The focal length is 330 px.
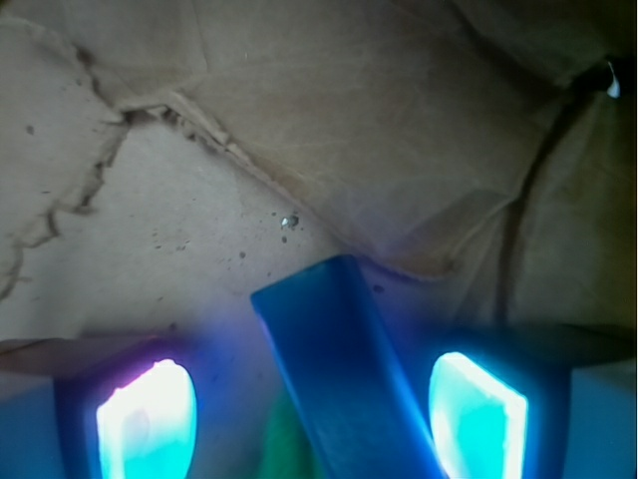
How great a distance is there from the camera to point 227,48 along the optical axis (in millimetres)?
80

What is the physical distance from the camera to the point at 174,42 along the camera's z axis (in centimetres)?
7.9

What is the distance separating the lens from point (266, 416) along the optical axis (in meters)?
0.076

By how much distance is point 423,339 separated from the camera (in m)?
0.079

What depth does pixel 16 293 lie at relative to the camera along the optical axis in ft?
0.236

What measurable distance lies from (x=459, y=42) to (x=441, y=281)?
0.062 metres

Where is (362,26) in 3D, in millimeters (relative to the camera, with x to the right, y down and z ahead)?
(15, -56, 82)

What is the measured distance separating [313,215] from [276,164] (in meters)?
0.015

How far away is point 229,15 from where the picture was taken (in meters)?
0.081

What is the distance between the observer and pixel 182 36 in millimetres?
79

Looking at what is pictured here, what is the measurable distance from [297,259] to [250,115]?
36 millimetres

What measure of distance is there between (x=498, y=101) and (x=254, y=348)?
0.086 m

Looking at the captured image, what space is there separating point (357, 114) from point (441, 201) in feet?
0.093

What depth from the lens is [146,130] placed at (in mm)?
79

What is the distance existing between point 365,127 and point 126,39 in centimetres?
6.3

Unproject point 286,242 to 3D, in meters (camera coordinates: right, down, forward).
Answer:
(-0.004, 0.000, 0.079)

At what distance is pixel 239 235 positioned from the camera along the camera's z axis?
7.8 cm

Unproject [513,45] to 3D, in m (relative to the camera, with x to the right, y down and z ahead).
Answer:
(0.050, -0.047, 0.073)
